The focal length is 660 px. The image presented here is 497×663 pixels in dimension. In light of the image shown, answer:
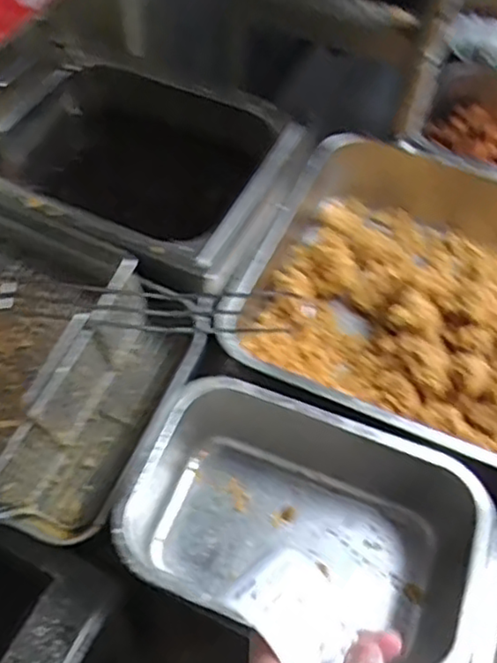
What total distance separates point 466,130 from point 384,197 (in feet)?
0.676

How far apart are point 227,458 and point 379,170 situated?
0.450 m

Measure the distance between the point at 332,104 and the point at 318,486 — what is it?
22.50 inches

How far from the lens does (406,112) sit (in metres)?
0.898

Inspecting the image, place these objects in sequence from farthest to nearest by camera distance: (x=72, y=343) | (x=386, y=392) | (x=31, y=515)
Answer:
1. (x=386, y=392)
2. (x=31, y=515)
3. (x=72, y=343)

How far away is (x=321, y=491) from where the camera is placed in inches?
27.93

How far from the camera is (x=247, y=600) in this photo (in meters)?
0.331

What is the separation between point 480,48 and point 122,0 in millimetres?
651

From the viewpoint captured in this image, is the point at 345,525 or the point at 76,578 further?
the point at 345,525

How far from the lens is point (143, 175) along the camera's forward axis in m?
0.853

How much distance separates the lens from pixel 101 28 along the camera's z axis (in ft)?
2.993

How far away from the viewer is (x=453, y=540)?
2.239 ft

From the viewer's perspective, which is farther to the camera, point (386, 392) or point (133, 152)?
point (133, 152)

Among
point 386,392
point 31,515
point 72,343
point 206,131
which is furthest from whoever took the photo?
point 206,131

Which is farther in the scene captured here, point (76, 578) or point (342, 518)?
point (342, 518)

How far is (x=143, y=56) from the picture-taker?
3.057 ft

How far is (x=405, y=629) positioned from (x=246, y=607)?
0.371 m

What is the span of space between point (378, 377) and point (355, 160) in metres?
0.302

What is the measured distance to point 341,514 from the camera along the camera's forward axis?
697mm

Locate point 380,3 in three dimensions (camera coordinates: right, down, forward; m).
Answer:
(0.159, -0.398, 0.840)

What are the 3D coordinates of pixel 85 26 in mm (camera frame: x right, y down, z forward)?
(-222, -415, 905)

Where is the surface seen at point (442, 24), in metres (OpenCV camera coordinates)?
(0.220, -0.349, 0.791)

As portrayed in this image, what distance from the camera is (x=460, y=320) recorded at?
2.585 feet
